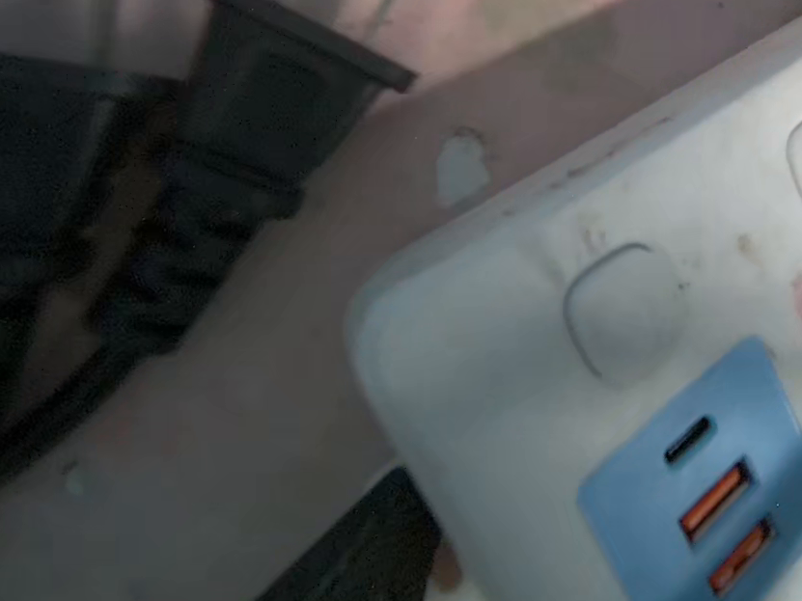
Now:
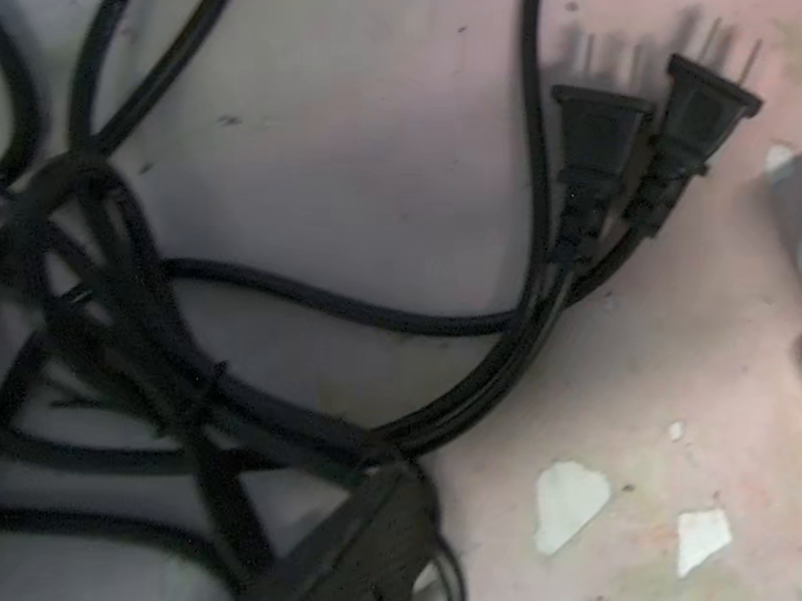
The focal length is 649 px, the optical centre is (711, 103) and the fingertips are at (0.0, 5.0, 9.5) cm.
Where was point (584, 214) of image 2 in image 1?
out of view
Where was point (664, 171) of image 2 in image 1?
[186, 217]
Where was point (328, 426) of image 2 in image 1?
out of view
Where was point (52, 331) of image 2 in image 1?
out of view
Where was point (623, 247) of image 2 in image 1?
[90, 381]
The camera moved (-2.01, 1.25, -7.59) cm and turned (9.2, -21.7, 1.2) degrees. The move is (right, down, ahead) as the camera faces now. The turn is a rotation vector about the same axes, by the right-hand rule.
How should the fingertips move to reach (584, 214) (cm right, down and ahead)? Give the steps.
Same point in image 1: out of view, so can't triangulate
Depth ≈ 16.5 cm
Right of the camera ≈ -3.2 cm
Down from the camera ≈ 2.6 cm
From the fingertips = (right, down, depth) − fingertips = (-3.2, 2.6, 16.5) − (0.0, 5.0, 9.5) = (-3.2, -2.4, 7.0) cm
Between the fingers? no
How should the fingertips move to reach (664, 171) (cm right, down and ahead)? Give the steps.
Same point in image 1: (186, 217)
Lens distortion: small
Corrected for the turn = (186, 217) rotated by (-9.2, 21.7, -1.2) degrees = (501, 304)
Disparity in x = 501 − 664 = -163 px
Pixels from centre = 501 − 711 = -210 px
Depth = (focal length × move right − pixels from centre × move ahead) ÷ disparity = (649 × (-2.01) − (-210) × (-7.59)) ÷ (-163) = (-1304.49 − 1593.9) ÷ (-163) = -2898.39 ÷ (-163) = 17.8 cm
Right of the camera ≈ -1.3 cm
Down from the camera ≈ 1.7 cm
From the fingertips = (right, down, depth) − fingertips = (-1.3, 1.7, 17.8) − (0.0, 5.0, 9.5) = (-1.3, -3.3, 8.3) cm
Between the fingers? no
